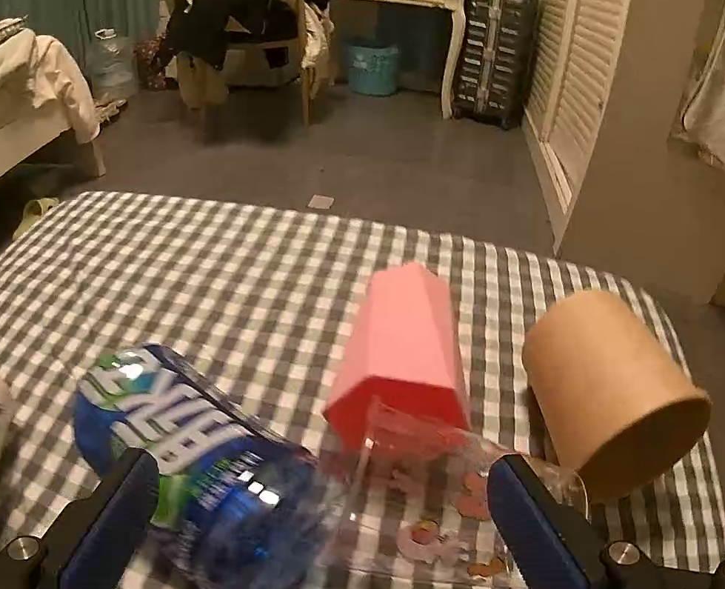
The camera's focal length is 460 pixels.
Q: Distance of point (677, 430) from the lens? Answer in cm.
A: Close to 19 cm.
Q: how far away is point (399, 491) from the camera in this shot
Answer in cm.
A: Point (399, 491) sits about 14 cm away.
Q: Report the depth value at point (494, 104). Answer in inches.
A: 82 in from the camera.
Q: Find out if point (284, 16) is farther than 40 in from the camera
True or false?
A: True.
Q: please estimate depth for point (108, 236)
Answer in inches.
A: It's about 13 in away.
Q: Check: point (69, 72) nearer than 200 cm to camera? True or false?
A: True.
